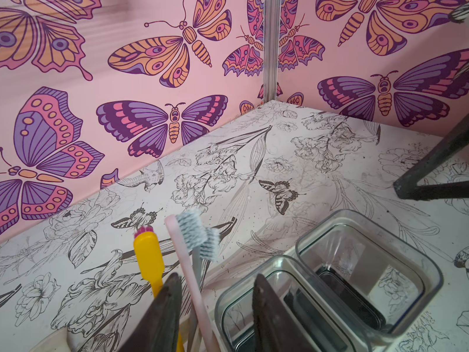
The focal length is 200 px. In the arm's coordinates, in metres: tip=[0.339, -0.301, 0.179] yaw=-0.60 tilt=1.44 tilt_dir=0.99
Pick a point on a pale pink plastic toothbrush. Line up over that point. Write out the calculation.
Pale pink plastic toothbrush: at (183, 259)
Spot straight below the gripper: (230, 335)
Offset right in the image: about -0.018 m
Offset up in the image: about 0.011 m
Image right, in the arm's axes = (cos(yaw), sin(yaw)) = (cos(-0.60), sin(-0.60)) = (0.825, -0.565)
Image up, in the arm's axes = (-sin(yaw), cos(yaw)) = (0.565, 0.825)
Move = offset right * image right + offset up * image up = -0.018 * (0.825, -0.565) + 0.011 * (0.565, 0.825) = (-0.009, 0.019) m
Target = tip + move = (0.339, -0.301) + (-0.009, 0.019) = (0.330, -0.282) m
Distance to move = sqrt((-0.009)^2 + 0.019^2) = 0.021 m
Lined up to begin with (within 0.02 m)? 0.021 >= 0.02, so no
